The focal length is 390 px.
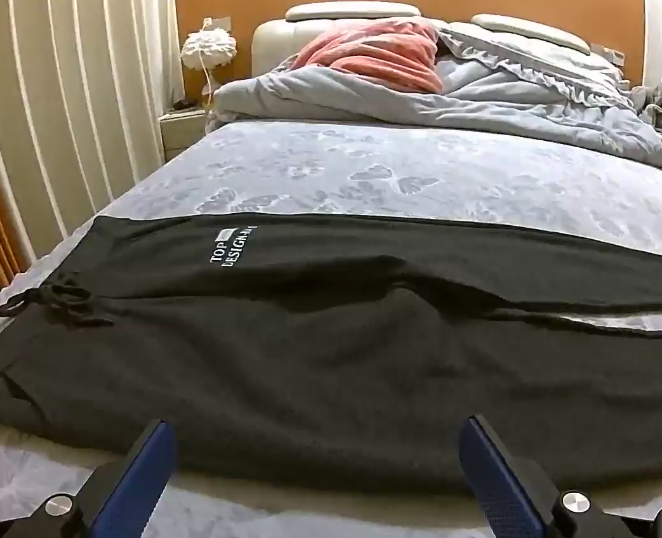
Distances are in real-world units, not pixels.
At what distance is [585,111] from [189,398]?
60.37 inches

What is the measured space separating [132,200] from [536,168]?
760mm

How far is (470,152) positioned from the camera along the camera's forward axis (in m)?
0.80

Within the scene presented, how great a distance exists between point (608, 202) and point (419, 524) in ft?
2.19

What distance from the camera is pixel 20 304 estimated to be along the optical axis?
0.32 metres

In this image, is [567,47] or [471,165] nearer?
[471,165]

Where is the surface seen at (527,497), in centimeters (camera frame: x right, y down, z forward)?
(4.3, 4.8, 6.7)

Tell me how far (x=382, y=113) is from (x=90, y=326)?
0.96m

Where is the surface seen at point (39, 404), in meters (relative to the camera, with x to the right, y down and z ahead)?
(-0.206, 0.089, 0.210)

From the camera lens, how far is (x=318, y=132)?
947 millimetres

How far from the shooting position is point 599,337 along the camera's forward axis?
277mm

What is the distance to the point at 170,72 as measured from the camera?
1.88m

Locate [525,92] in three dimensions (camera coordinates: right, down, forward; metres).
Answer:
(0.684, -0.642, 1.177)

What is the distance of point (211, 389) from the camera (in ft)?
0.79

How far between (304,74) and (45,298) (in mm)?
1018

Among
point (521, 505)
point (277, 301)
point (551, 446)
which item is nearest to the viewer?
point (521, 505)

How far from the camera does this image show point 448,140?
893 mm

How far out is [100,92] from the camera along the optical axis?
1.29m

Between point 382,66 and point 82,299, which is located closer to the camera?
point 82,299

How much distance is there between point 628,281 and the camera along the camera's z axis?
352mm

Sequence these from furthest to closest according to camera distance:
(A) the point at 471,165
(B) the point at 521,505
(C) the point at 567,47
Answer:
1. (C) the point at 567,47
2. (A) the point at 471,165
3. (B) the point at 521,505

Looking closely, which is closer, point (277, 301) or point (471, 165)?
point (277, 301)

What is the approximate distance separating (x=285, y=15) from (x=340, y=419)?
1.92m
